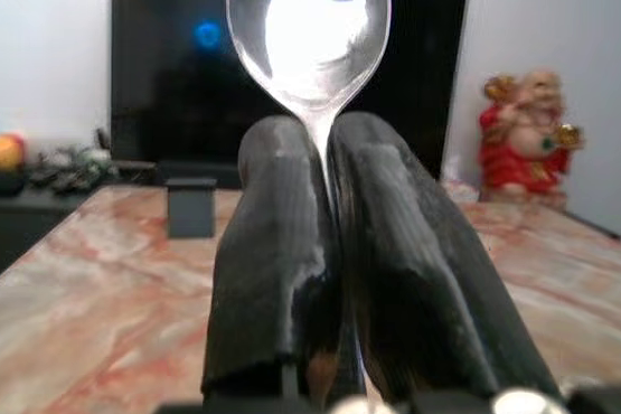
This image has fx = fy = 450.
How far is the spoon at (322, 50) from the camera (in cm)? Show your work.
Physical size ≈ 3.5 cm
Edge pixels: (236, 50), (383, 50)
Size in pixels = 383 − 236 = 147 px
Depth = focal length × physical size ÷ size in pixels = 450 × 3.5 ÷ 147 = 10.7 cm
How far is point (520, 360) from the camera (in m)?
0.061
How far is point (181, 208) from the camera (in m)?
0.644
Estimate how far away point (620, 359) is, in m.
0.423
